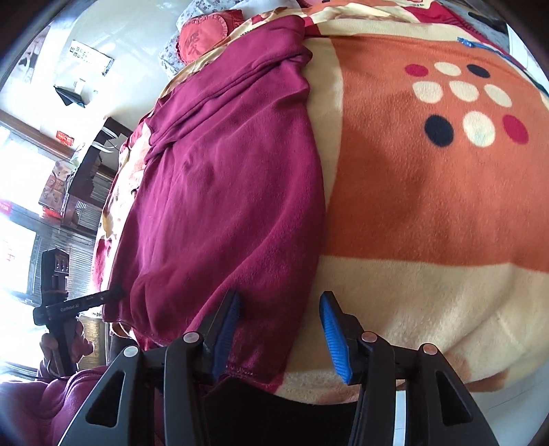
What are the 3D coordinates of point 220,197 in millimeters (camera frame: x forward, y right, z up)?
(184, -50, 42)

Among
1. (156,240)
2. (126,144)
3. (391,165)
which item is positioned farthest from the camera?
(126,144)

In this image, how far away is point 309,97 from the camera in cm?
18.7

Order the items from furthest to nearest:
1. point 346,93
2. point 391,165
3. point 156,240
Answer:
point 156,240
point 346,93
point 391,165

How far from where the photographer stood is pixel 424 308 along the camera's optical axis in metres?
0.095

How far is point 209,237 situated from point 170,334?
0.091 metres

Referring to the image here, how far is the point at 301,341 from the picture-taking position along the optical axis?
0.123 metres

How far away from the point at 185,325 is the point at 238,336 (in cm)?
5.9

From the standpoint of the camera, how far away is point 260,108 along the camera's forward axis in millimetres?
206

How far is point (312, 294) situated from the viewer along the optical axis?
5.11 inches

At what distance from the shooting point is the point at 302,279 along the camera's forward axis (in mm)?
124

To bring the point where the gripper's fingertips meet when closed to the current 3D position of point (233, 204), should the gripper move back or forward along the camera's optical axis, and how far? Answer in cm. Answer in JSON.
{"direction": "forward", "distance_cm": 3.9}

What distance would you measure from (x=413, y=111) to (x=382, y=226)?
11.9 centimetres

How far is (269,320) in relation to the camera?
120 mm

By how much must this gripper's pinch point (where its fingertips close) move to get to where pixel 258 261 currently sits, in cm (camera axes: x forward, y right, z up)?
(0.0, -1.2, 2.6)

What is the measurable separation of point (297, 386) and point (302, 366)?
0.64 inches

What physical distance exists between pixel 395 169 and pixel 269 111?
0.124 meters

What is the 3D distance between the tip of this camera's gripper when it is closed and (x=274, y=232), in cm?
4.4

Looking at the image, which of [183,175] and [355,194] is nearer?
[355,194]

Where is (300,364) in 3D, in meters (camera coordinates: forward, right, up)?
(0.118, 0.016, -0.077)

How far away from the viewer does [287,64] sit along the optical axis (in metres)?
0.191

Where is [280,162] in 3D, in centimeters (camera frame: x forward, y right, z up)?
(15.6, 0.4, 6.3)

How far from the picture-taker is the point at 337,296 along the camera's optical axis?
0.403 ft

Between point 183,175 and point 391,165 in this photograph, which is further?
point 183,175

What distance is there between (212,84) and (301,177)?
26.2 centimetres

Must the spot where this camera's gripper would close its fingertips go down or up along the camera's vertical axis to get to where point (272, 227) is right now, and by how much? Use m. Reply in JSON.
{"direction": "up", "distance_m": 0.047}

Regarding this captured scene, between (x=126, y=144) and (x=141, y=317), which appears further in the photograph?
(x=126, y=144)
